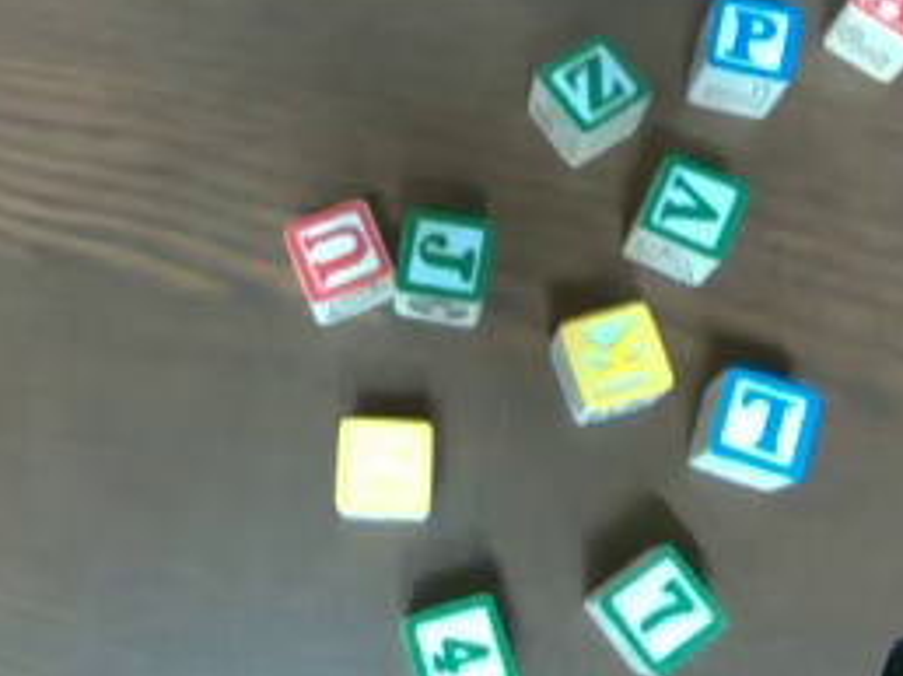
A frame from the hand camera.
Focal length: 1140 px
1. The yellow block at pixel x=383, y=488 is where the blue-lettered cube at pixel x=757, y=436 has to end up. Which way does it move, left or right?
left
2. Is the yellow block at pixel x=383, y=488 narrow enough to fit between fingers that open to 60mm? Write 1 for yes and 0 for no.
1
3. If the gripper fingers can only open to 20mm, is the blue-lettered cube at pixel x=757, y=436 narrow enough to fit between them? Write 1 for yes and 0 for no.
0
